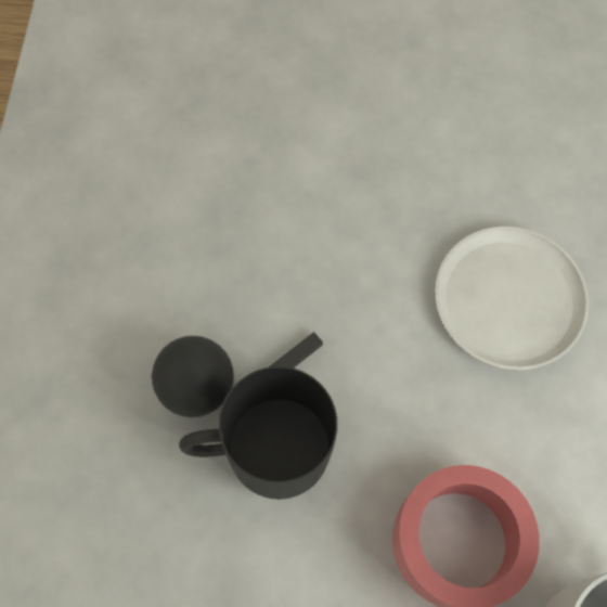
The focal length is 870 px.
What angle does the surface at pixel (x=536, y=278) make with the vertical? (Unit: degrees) 90°
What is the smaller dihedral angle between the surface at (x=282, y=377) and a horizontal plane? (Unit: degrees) 90°
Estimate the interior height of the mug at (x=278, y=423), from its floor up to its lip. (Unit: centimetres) 9 cm
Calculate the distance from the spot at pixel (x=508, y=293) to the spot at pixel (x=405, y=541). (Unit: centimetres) 25 cm
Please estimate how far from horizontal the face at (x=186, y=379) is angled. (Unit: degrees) 21°
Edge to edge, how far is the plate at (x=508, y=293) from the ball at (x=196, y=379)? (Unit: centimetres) 18 cm
